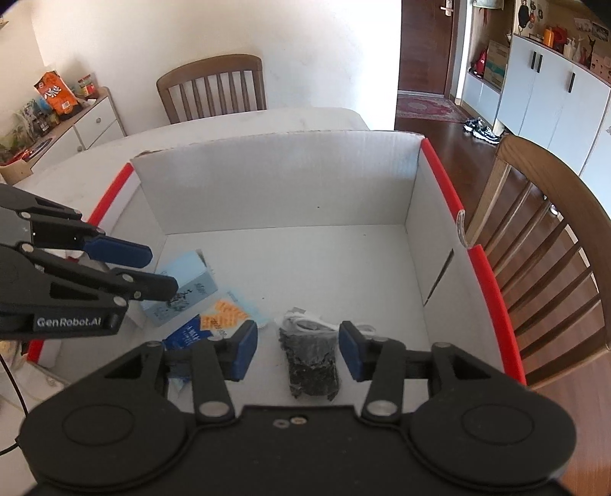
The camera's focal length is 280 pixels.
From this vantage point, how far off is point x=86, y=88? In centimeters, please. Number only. 80.9
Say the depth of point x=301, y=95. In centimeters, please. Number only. 105.9
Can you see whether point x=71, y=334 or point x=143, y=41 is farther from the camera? point x=143, y=41
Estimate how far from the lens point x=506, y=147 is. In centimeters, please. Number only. 42.1
